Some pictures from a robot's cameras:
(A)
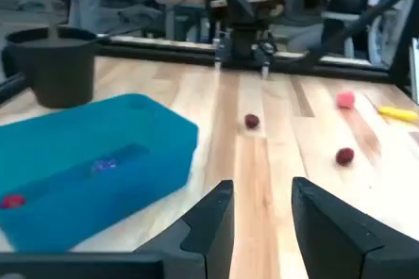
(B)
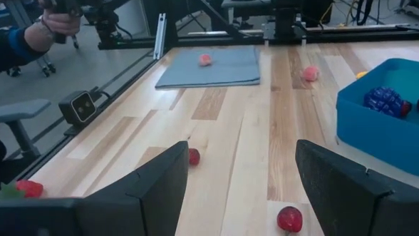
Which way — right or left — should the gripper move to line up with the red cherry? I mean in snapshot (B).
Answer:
right
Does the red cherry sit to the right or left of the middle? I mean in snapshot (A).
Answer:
left
